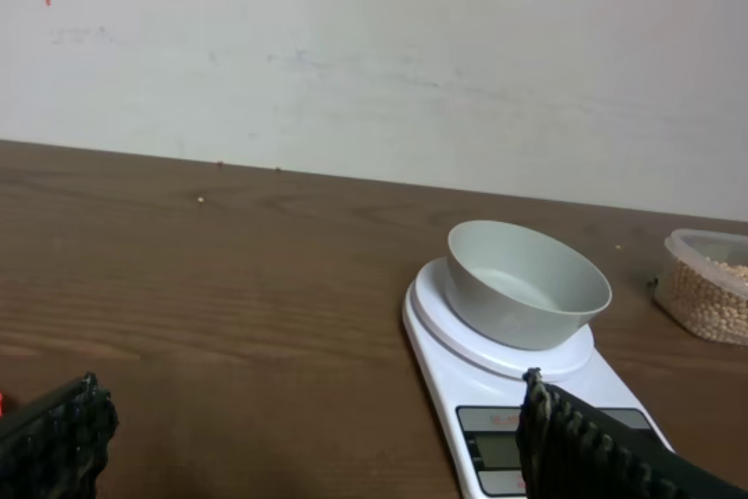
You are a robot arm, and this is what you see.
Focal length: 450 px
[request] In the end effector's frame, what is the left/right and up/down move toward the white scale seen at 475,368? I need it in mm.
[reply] Shift 109 millimetres right and 139 millimetres down.
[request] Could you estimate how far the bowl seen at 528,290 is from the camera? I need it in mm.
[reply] The depth is 376 millimetres.
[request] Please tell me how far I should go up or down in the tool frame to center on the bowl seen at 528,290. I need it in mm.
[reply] Go 124 millimetres down.
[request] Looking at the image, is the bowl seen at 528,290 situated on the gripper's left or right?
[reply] Easy: right.
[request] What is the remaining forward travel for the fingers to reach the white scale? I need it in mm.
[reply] Roughly 175 millimetres.
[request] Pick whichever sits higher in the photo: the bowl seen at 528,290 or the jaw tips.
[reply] The bowl seen at 528,290 is higher in the photo.
